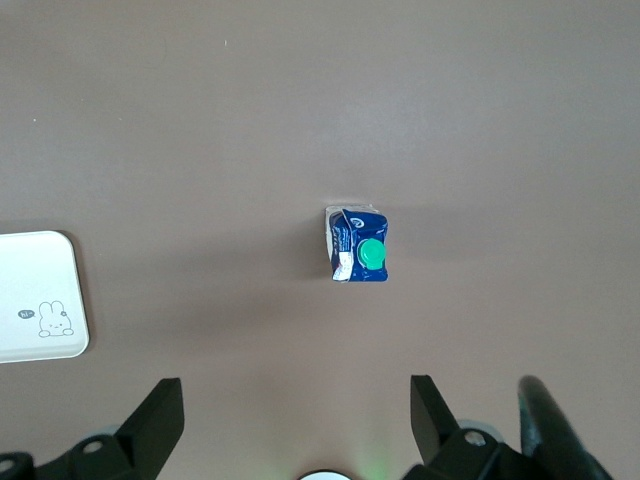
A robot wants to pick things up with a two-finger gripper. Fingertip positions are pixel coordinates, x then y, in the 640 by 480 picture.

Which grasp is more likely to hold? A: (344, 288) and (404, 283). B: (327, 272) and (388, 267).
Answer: B

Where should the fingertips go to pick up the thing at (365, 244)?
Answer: [[326, 243], [389, 245]]

